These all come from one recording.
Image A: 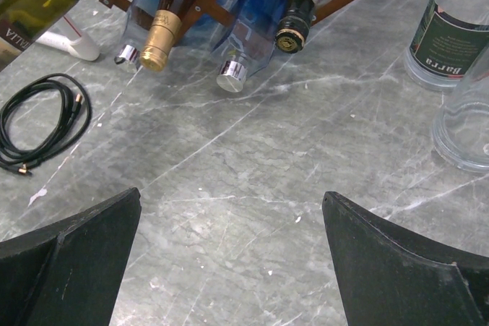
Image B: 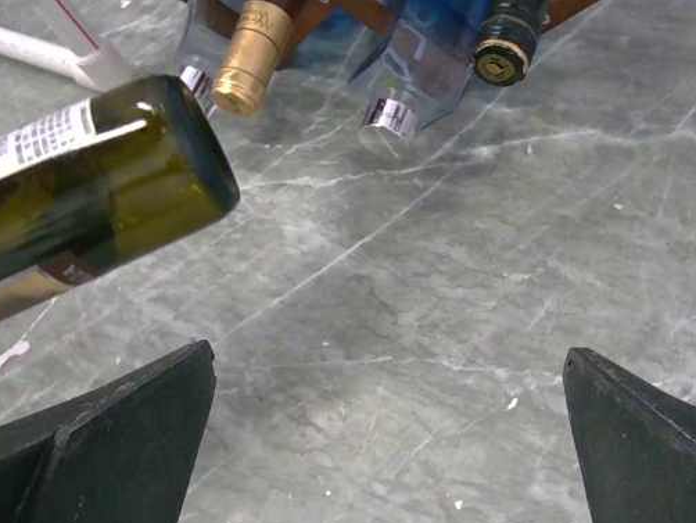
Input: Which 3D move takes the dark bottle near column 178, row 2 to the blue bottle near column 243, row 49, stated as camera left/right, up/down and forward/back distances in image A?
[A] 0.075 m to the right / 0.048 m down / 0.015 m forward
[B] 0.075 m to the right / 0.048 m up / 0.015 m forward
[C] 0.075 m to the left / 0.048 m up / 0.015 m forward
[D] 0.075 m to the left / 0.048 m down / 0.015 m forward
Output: [A] 0.075 m to the right / 0.048 m down / 0.015 m forward
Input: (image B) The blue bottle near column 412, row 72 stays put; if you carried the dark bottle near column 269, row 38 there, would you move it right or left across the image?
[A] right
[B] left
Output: [A] right
